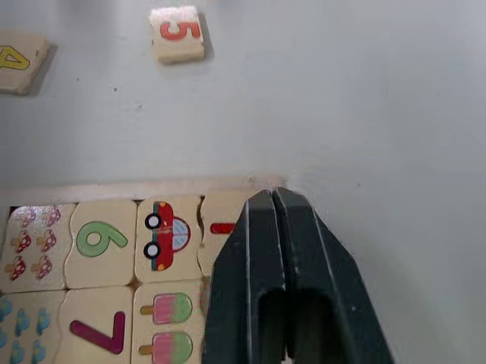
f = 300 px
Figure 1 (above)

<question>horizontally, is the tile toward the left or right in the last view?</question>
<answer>Left.</answer>
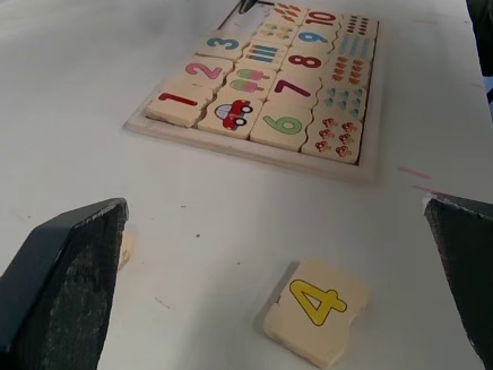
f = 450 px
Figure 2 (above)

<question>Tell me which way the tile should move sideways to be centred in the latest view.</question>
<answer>Left.</answer>
